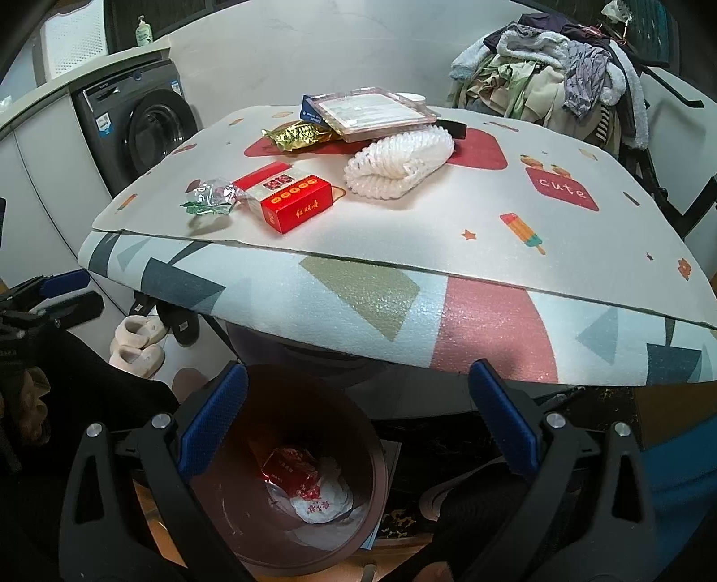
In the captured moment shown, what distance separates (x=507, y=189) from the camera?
0.821 ft

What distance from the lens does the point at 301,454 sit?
399mm

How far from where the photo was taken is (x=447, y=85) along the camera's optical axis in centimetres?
96.0

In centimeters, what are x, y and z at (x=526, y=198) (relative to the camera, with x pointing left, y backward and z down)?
(-17.5, -23.9, -9.2)

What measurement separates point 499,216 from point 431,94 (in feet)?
3.78

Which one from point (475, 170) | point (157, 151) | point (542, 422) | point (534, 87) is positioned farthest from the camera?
point (157, 151)

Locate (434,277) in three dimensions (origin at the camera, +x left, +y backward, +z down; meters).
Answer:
(-0.051, -0.181, -0.006)

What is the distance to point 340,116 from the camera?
25.5 centimetres

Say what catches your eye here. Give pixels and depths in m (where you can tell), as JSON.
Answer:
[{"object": "blue box", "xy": [312, 112]}, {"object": "brown bin", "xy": [359, 448]}, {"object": "red cigarette box", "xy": [287, 197], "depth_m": 0.211}, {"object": "washing machine", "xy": [139, 130]}, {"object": "gold wrapper", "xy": [300, 134], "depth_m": 0.326}, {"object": "crumpled clear-green wrapper", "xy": [211, 197]}]

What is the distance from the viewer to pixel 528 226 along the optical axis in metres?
0.21

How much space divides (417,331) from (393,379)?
53.4 cm

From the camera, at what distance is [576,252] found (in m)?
0.18

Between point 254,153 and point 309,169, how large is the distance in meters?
0.13

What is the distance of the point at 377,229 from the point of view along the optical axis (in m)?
0.21

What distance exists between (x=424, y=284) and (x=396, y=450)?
429mm

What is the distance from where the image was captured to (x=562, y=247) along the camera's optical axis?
190 mm

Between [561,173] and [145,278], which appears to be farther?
[561,173]

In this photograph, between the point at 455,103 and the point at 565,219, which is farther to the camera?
the point at 455,103
